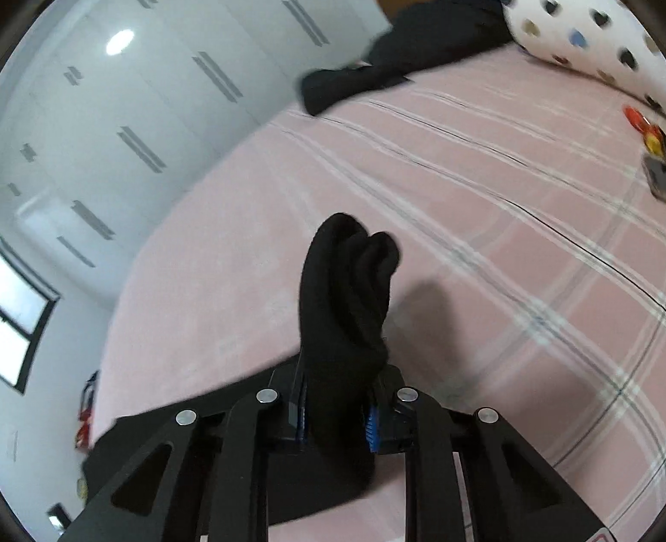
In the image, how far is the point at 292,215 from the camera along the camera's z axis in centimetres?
37.0

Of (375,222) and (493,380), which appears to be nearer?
(493,380)

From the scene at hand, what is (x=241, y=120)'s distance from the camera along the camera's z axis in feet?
5.66

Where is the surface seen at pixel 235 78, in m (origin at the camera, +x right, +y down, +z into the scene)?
(-0.733, -1.443, 1.511)

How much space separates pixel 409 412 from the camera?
0.227 ft

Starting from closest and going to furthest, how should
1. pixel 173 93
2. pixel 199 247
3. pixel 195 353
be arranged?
pixel 195 353 → pixel 199 247 → pixel 173 93

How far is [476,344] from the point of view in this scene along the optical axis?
148mm

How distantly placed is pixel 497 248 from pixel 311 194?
0.27 m

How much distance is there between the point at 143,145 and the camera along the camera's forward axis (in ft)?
4.88

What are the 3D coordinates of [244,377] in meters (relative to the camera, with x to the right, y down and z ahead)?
(-0.086, 0.102, 0.234)

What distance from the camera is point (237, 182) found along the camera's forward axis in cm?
65.6

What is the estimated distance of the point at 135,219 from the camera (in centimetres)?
177.5

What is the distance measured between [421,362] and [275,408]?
117 mm

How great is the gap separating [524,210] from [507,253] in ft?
0.17

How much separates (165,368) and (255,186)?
40.4 cm

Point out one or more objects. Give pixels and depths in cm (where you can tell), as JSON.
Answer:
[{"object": "bed", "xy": [463, 230], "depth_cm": 20.6}, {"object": "dotted pillow", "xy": [593, 37]}, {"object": "phone", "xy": [661, 179]}, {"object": "pants", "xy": [347, 300]}]

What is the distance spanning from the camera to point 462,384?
0.14 metres

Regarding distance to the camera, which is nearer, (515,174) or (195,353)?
(515,174)
